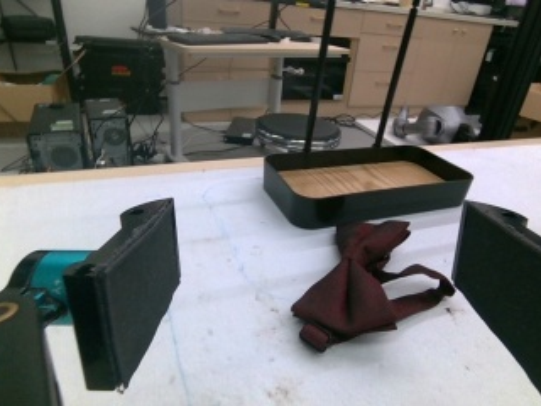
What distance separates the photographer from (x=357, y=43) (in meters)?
2.756

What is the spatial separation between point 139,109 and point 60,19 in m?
0.707

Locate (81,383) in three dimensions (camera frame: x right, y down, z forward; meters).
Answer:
(-0.091, 0.087, 0.178)

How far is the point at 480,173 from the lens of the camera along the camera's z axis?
45.3 cm

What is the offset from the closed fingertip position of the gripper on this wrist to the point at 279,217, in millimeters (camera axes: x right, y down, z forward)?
(-5, 5, 209)

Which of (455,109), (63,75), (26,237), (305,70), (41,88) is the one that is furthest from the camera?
(305,70)

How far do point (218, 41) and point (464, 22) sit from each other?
2568 millimetres

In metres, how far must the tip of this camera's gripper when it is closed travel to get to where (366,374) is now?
0.120

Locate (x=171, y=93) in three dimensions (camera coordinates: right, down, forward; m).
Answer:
(-0.463, -0.512, 1.733)

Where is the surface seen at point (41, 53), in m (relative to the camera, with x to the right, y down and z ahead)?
(-1.537, -1.005, 2.489)

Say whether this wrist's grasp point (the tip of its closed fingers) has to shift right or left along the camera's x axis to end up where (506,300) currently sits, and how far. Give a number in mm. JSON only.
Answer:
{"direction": "right", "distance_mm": 40}

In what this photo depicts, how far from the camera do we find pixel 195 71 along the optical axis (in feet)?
8.225

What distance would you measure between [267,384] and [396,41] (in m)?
3.163

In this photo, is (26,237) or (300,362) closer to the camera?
(300,362)

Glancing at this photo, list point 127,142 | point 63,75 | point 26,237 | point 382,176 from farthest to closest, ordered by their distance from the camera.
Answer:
point 63,75, point 127,142, point 382,176, point 26,237

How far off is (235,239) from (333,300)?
0.337 ft

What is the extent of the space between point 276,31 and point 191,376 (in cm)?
191.3

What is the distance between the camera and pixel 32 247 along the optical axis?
0.261 m

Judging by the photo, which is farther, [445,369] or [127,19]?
[127,19]

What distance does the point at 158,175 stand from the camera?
0.375 metres

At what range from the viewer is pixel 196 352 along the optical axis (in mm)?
196

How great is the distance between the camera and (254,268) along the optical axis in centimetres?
26.0

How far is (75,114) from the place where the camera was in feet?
4.756

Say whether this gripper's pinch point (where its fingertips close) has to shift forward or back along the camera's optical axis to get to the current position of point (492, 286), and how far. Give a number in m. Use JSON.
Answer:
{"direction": "back", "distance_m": 0.028}

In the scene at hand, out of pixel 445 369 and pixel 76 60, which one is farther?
pixel 76 60

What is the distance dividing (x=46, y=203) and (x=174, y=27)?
4.901ft

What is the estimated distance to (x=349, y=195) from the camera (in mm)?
304
